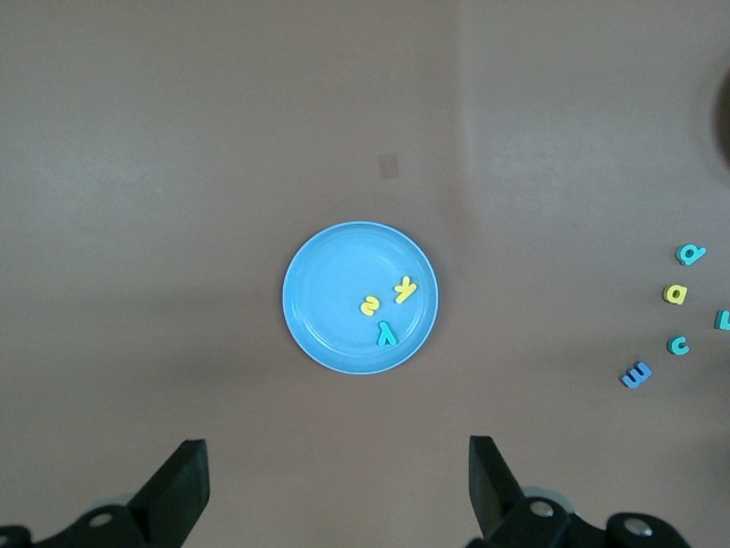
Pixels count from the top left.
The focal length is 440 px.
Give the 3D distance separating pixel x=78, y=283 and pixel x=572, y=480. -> 733 millimetres
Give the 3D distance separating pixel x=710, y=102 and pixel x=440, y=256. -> 393 millimetres
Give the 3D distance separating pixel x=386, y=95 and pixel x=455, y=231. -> 193 millimetres
